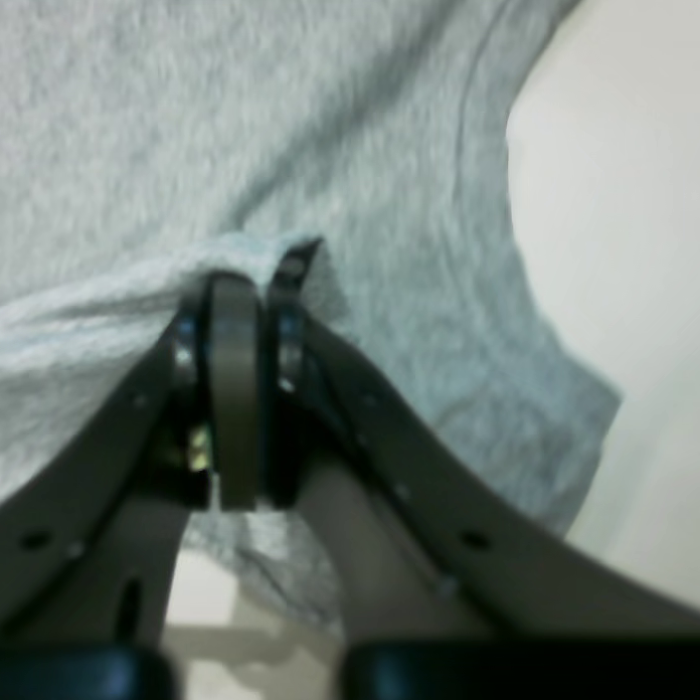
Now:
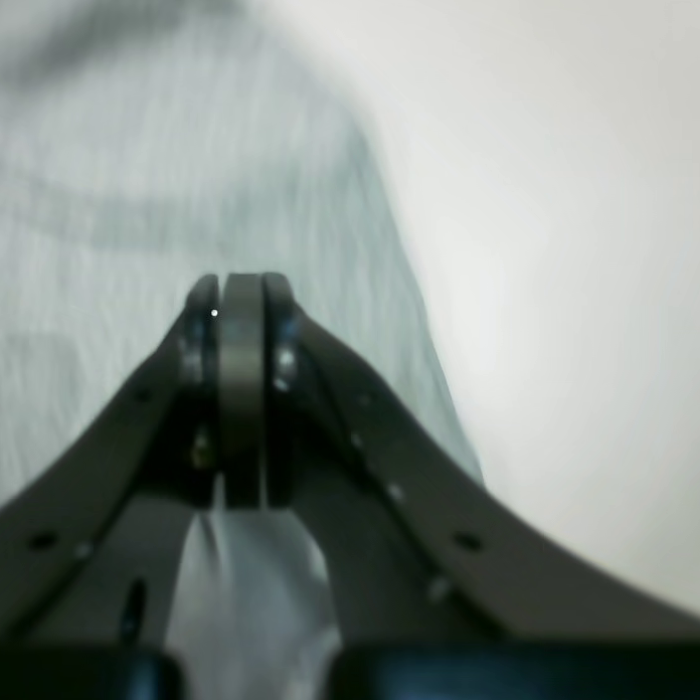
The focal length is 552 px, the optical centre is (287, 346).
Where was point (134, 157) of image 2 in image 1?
[164, 11]
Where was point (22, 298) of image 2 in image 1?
[100, 146]
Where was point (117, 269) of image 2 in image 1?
[167, 104]
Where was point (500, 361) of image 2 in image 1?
[544, 95]
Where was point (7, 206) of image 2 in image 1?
[77, 79]
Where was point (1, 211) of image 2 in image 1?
[73, 84]
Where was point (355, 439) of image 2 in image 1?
on the gripper
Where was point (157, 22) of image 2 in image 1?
out of view
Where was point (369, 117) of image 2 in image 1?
out of view
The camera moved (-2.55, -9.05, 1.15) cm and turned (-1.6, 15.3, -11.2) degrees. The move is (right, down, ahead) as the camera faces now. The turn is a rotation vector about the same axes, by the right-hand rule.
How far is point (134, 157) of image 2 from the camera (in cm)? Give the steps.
In image 1: (164, 11)
Lens distortion: small
With the camera's turn undone = (164, 11) rotated by (1.6, -15.3, 11.2) degrees = (72, -75)
Shift in y = -75 − 157 = -232 px
Pixels from centre = -75 − 346 = -421 px
Depth = (focal length × move down − pixels from centre × move ahead) ÷ shift = (552 × (-9.05) − (-421) × 1.15) ÷ (-232) = (-4995.6 − (-484.15)) ÷ (-232) = -4511.45 ÷ (-232) = 19.4 cm
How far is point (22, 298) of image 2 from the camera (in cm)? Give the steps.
In image 1: (100, 146)
Lens distortion: small
With the camera's turn undone = (100, 146) rotated by (1.6, -15.3, 11.2) degrees = (-34, 48)
Shift in y = 48 − 298 = -250 px
Pixels from centre = 48 − 346 = -298 px
Depth = (focal length × move down − pixels from centre × move ahead) ÷ shift = (552 × (-9.05) − (-298) × 1.15) ÷ (-250) = (-4995.6 − (-342.7)) ÷ (-250) = -4652.9 ÷ (-250) = 18.6 cm
